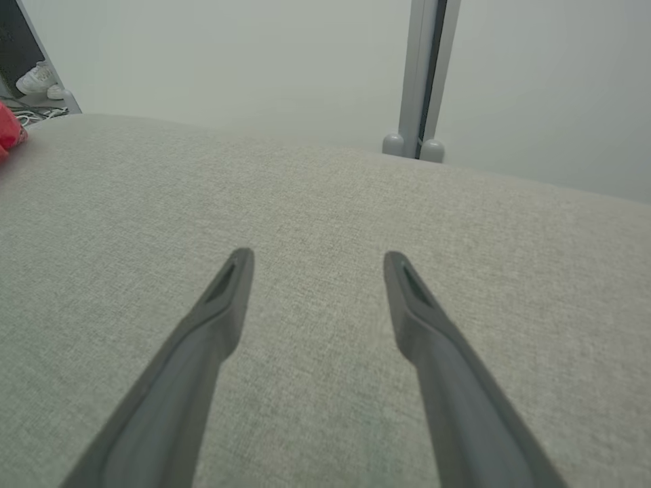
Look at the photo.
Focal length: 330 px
Distance from camera: which is greater, the point at [517, 310] or the point at [310, 451]?
(1) the point at [517, 310]
(2) the point at [310, 451]
Answer:
1
How far back from the lens is the point at [403, 385]?
(1) 14 cm
(2) 31 cm
(3) 21 cm
Answer:
1
Depth-wise, which is further back, the point at [585, 371] or the point at [366, 84]?
(1) the point at [585, 371]
(2) the point at [366, 84]
Answer:
2
please estimate depth for the point at [639, 400]
(1) 13 cm
(2) 28 cm
(3) 6 cm
Answer:
1
distance from camera to the point at [483, 199]?
(1) 43 cm
(2) 14 cm
(3) 8 cm
(4) 25 cm
Answer:
4
